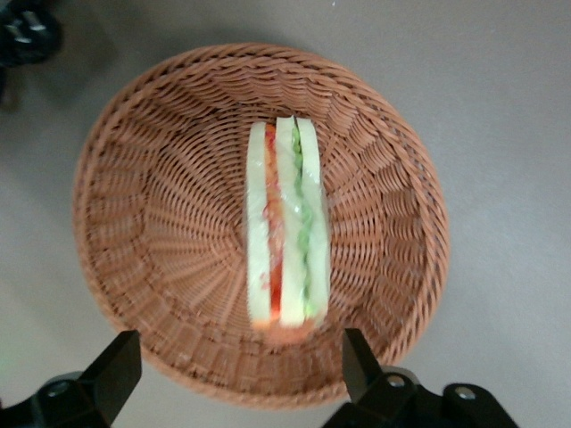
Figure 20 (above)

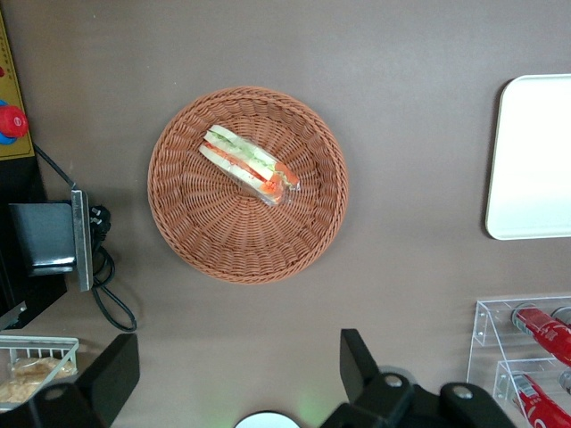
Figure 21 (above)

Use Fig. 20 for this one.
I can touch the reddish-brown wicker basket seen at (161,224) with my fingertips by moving ten centimetres left, two centimetres up and fifteen centimetres forward.
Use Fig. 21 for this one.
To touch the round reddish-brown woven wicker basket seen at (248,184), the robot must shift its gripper four centimetres left, five centimetres up and thirty centimetres forward.
